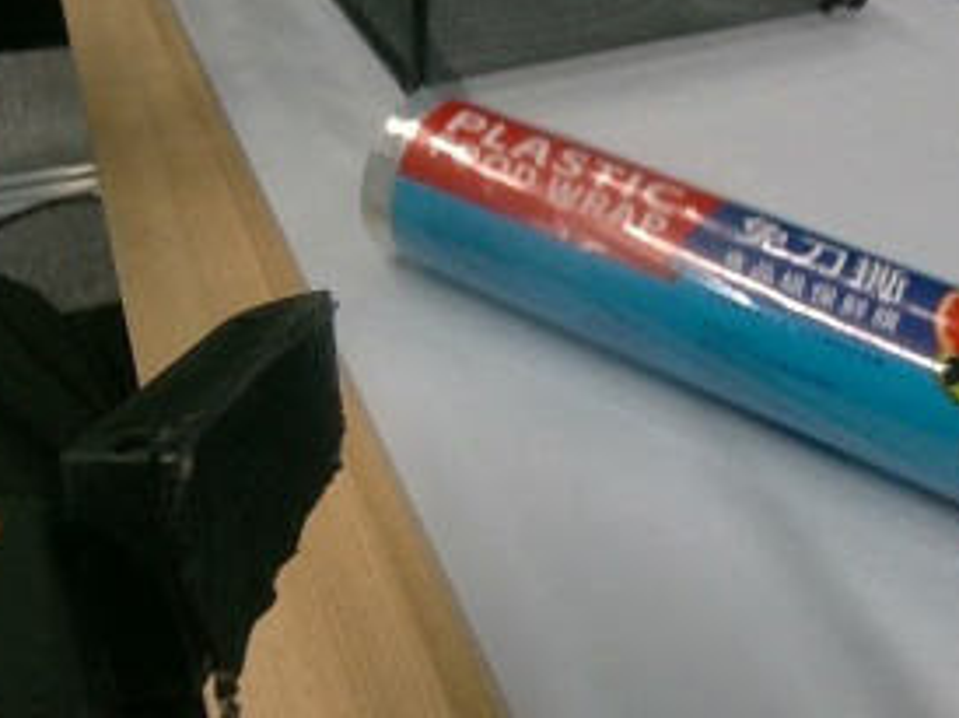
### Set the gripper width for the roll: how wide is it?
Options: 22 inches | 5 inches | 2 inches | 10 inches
2 inches

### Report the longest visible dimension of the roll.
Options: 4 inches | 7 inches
7 inches

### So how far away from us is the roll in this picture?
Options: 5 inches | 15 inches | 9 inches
9 inches

